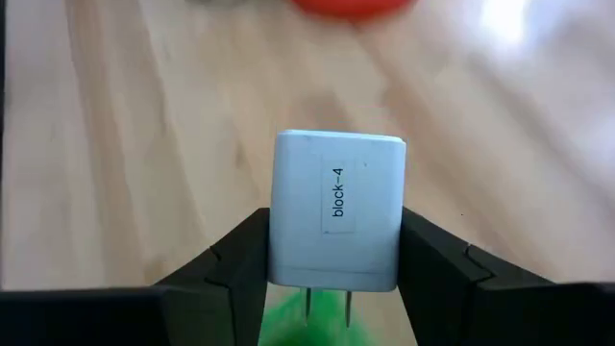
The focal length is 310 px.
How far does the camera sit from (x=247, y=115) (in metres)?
0.262

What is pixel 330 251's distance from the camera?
3.42 inches

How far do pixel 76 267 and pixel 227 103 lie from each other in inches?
6.64

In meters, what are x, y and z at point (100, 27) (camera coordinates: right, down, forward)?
(-0.215, -0.151, 0.325)

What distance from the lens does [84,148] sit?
0.266m

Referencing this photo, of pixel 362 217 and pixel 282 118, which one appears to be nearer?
pixel 362 217

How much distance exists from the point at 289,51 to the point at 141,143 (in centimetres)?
15.2

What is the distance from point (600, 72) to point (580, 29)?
46mm

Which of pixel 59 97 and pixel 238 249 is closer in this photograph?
pixel 238 249

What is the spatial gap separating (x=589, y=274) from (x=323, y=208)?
20.4 centimetres

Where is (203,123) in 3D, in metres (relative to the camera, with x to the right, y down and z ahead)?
(-0.086, -0.040, 0.264)

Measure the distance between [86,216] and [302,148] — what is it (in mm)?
232

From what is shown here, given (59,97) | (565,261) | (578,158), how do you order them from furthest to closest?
1. (59,97)
2. (578,158)
3. (565,261)

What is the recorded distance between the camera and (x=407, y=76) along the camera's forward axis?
10.28 inches

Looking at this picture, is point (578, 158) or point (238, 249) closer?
point (238, 249)

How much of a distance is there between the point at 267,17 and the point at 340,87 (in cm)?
11.3

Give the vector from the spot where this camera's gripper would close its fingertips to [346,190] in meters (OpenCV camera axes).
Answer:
(0.001, -0.013, -0.024)

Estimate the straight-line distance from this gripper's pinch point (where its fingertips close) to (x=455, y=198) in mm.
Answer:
142

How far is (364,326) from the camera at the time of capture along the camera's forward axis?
0.190m

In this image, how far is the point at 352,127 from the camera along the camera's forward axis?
0.247 metres

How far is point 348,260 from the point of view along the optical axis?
0.087m

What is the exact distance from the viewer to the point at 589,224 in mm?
200

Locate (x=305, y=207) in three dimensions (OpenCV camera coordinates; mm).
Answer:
(0, 10, 87)

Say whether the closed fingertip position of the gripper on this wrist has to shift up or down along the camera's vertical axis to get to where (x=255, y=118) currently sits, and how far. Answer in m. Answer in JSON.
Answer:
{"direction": "up", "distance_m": 0.062}

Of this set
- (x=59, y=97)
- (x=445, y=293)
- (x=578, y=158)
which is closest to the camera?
(x=445, y=293)

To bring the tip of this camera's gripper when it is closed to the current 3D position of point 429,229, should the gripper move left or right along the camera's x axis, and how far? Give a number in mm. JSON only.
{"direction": "right", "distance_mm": 23}

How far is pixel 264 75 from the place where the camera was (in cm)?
27.7
